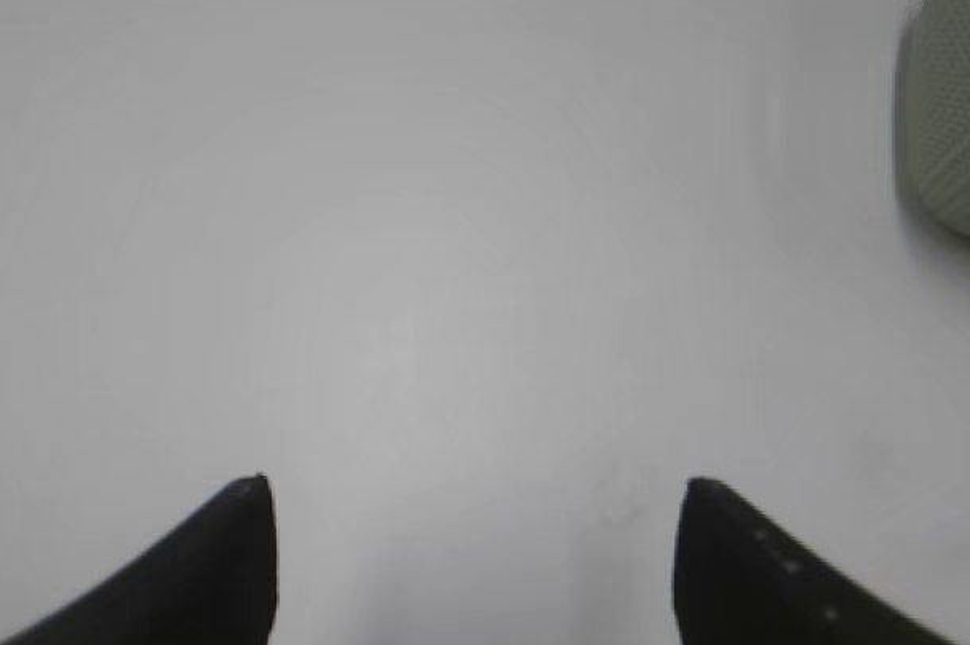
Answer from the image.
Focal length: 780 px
Pointing the fingers straight at the pale green perforated plastic basket near (942, 114) calls for a shift of 197 millimeters right and 42 millimeters up.
